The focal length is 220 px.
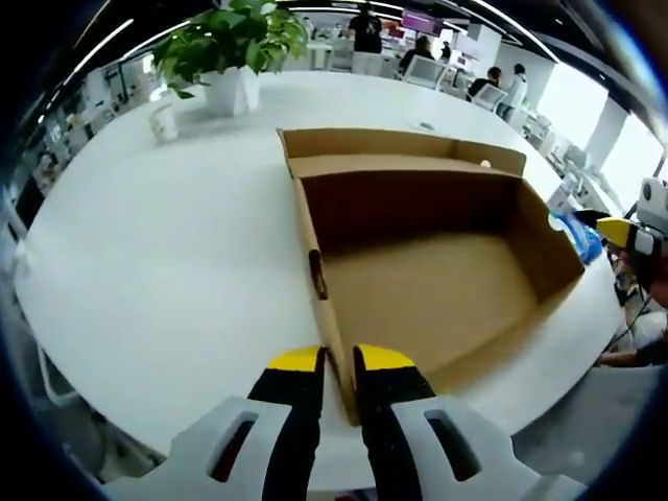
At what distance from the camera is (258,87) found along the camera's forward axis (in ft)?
1.37

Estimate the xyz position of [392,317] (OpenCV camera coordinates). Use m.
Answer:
(0.044, 0.059, 0.180)

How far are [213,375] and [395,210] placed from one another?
22.3 centimetres

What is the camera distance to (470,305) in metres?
0.19

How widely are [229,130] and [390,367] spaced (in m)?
0.48

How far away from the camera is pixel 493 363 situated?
0.16 meters

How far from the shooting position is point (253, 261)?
20.8cm

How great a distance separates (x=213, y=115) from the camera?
416 millimetres

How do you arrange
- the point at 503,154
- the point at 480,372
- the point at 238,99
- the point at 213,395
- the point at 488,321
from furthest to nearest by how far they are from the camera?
the point at 238,99 → the point at 503,154 → the point at 488,321 → the point at 480,372 → the point at 213,395

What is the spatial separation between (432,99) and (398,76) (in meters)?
2.09

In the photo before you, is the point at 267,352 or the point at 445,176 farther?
the point at 445,176

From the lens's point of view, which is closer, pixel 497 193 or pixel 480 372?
pixel 480 372

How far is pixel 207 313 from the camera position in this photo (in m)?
0.17

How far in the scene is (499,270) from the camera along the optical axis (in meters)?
0.23

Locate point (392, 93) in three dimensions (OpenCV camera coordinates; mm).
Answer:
(177, -538, 612)

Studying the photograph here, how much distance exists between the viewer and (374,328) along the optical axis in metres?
0.17

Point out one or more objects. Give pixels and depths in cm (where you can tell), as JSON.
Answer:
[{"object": "potted plant", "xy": [230, 43]}, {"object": "small cup", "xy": [162, 123]}, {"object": "white round table", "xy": [156, 260], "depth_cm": 19.1}]

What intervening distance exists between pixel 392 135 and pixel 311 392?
0.33m
